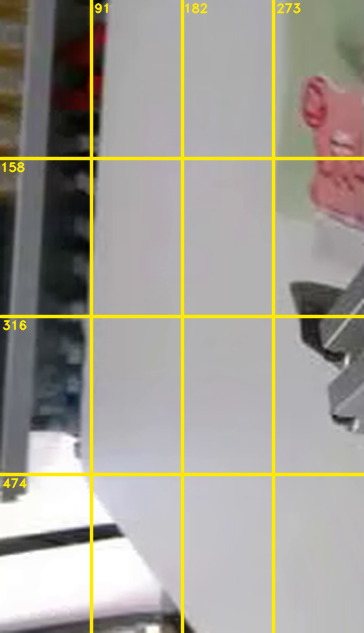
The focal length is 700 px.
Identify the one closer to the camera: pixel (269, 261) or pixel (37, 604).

It looks like pixel (269, 261) is nearer.

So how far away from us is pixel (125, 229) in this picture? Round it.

Roughly 49cm.

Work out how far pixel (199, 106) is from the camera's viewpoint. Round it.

It's about 39cm away.

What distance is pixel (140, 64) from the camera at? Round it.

Its depth is about 46cm.

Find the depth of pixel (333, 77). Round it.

About 29cm.

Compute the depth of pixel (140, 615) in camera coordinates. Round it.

About 210cm from the camera.

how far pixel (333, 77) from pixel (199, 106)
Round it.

Estimated: 12cm.

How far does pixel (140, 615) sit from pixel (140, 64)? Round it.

About 191cm apart.

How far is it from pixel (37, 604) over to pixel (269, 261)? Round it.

That's roughly 183cm.

